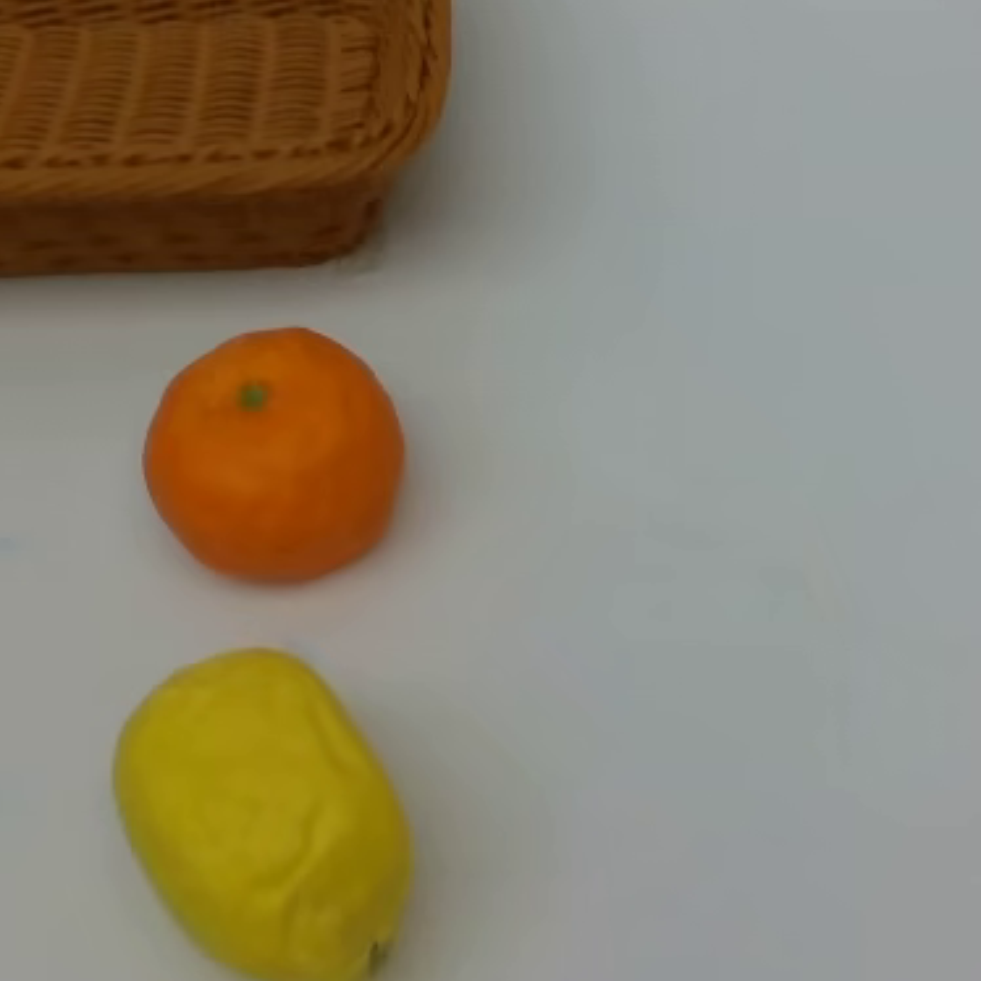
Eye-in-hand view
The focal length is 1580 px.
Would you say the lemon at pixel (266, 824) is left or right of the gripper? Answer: left
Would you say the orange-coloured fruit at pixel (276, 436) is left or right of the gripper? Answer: left
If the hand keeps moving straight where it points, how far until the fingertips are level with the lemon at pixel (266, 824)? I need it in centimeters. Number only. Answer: 18.7
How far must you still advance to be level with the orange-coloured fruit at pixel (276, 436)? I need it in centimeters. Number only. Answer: 28.6
